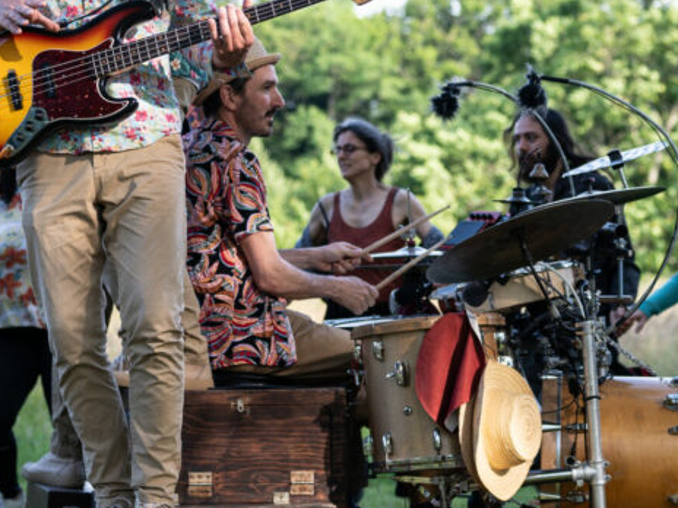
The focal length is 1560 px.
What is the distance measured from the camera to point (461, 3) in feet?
174

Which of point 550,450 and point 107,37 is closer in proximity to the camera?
point 107,37

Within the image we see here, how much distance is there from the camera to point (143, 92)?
4.81m

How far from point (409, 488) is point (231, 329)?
92 cm

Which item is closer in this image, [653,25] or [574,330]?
[574,330]

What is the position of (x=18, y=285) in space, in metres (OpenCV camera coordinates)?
(-1.47, 0.15, 7.08)

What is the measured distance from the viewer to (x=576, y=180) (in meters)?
6.05

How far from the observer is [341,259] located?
5.70 m

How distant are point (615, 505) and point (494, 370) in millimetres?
707

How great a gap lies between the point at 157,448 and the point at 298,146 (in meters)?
44.3

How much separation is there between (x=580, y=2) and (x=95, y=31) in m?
33.5

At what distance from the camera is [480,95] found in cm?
4153

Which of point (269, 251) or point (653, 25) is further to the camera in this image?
point (653, 25)

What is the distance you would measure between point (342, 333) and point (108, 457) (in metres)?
1.14

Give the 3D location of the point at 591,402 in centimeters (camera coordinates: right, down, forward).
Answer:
(83, 49, 531)

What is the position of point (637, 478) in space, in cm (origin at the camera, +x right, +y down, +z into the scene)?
(102, 76, 549)

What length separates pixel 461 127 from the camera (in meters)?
37.8

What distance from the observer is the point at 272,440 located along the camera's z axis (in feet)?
17.3

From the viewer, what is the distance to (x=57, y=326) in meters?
4.75

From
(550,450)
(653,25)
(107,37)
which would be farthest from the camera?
(653,25)

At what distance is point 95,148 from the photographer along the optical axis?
15.4ft

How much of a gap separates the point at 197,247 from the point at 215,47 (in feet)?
3.12

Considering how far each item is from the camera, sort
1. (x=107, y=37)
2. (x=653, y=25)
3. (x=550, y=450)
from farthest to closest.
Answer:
(x=653, y=25)
(x=550, y=450)
(x=107, y=37)
